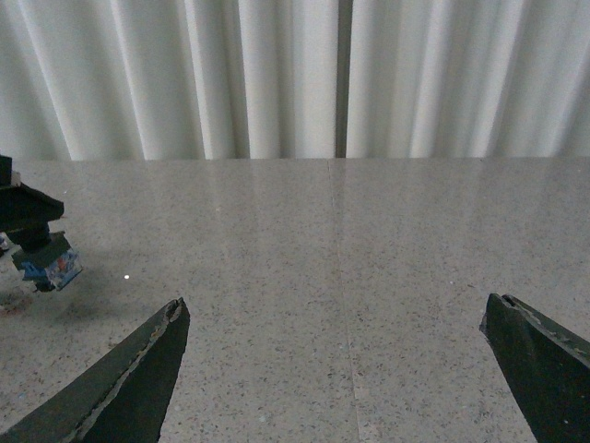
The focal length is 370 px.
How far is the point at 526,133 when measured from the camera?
68.3 centimetres

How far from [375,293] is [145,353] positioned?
0.296 m

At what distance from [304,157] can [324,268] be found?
0.365 metres

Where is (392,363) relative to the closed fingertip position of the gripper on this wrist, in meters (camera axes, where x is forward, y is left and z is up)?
(0.181, -0.067, -0.083)

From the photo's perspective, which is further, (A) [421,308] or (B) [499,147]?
(B) [499,147]

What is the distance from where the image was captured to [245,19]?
575mm

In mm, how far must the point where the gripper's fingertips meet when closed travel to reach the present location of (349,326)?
226

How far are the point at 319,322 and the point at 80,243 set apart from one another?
305mm

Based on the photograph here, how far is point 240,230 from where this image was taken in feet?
1.488

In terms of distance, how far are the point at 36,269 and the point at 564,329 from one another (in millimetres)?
375

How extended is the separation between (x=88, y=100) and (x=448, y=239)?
653mm

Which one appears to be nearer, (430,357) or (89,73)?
(430,357)

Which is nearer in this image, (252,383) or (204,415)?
(204,415)

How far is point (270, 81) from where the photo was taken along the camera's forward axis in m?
0.632

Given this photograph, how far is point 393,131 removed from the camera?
2.255 feet

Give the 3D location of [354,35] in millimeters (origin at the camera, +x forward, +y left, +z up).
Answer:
(577, -94, 301)

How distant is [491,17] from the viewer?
58.0 cm

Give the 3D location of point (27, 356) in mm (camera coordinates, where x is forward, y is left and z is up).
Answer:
(288, 212, -104)

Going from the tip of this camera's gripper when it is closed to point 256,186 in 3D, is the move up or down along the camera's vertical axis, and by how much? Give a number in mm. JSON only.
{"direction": "up", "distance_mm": 83}

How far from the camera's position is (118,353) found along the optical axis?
0.247 ft

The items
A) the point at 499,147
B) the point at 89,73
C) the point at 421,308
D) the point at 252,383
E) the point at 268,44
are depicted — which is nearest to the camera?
the point at 252,383

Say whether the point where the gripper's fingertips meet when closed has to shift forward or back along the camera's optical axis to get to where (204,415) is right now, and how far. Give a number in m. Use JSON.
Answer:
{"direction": "forward", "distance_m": 0.145}

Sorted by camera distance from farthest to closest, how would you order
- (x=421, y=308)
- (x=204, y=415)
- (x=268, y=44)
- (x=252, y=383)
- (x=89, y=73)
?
(x=89, y=73), (x=268, y=44), (x=421, y=308), (x=252, y=383), (x=204, y=415)

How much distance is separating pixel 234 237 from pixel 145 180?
0.247 meters

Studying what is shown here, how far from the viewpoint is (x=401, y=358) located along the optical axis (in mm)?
284

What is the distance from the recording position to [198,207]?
51.2 cm

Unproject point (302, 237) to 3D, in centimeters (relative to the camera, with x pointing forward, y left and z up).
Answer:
(43.7, -0.9, -1.4)
